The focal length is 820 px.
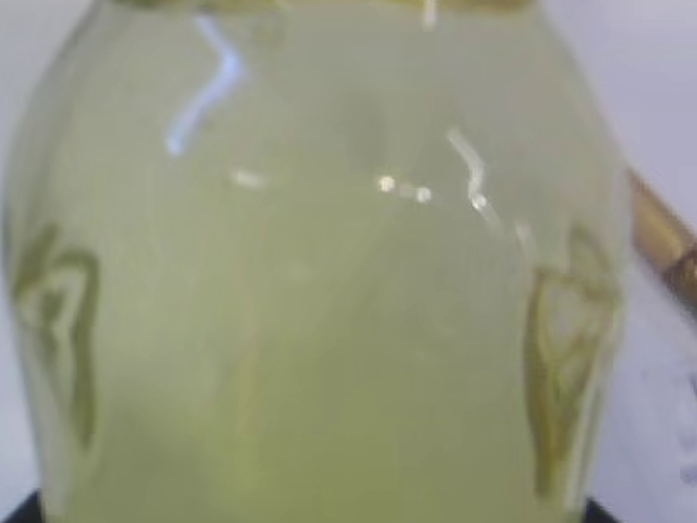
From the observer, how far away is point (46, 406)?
0.217m

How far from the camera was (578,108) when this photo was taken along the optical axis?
0.276 metres

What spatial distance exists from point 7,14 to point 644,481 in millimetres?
236

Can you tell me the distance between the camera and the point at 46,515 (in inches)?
3.60

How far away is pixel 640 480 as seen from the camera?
8.90 inches

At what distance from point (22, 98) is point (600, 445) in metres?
0.198

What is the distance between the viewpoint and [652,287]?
0.816 ft

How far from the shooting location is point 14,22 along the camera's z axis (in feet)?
0.856

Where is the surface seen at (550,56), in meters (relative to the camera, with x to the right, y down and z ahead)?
(0.068, -0.069, 0.285)

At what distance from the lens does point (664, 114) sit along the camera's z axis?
272 mm

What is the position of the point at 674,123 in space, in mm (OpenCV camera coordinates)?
(103, -44, 271)

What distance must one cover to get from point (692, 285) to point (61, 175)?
18.7 centimetres

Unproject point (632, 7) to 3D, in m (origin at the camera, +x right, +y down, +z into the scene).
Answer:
(0.095, -0.085, 0.287)

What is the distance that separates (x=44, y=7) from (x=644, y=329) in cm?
21.0

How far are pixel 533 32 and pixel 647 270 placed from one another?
0.094 metres

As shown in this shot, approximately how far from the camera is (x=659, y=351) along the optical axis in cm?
24.1

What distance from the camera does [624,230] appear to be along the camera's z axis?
0.256m
